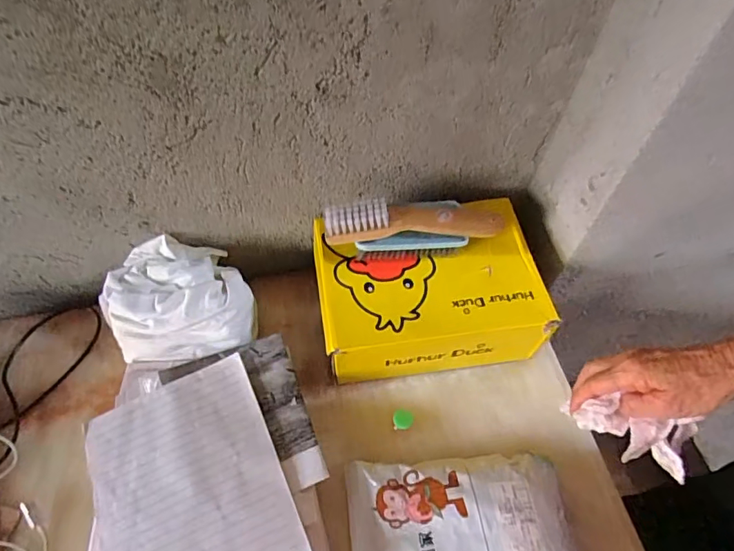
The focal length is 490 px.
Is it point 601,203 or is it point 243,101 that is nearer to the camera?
point 243,101

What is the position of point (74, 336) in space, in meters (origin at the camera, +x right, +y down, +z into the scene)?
(-0.379, 0.079, 0.615)

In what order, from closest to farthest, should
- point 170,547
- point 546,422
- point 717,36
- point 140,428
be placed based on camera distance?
1. point 717,36
2. point 170,547
3. point 140,428
4. point 546,422

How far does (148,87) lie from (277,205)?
20.0cm

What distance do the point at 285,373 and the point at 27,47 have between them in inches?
15.06

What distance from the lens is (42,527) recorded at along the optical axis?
49.6cm

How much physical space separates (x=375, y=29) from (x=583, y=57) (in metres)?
0.225

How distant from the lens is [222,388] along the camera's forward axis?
53.8cm

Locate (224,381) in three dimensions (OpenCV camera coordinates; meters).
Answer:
(-0.159, 0.118, 0.541)

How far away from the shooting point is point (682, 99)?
0.423 m

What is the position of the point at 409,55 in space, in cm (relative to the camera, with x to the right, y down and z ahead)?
(3.9, -20.5, 46.4)

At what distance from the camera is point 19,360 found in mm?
576

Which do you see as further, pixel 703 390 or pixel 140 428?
pixel 140 428

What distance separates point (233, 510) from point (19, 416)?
303 millimetres

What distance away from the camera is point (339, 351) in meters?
0.521

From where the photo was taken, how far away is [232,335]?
0.585m

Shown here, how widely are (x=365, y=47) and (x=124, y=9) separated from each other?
0.201 meters

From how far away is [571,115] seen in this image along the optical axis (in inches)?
21.67

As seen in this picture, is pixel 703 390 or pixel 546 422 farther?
pixel 546 422

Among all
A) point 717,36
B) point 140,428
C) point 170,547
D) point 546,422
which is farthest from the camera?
point 546,422

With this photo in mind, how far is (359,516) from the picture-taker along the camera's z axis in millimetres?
516

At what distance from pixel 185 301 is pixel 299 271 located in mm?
169

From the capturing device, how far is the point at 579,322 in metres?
0.795
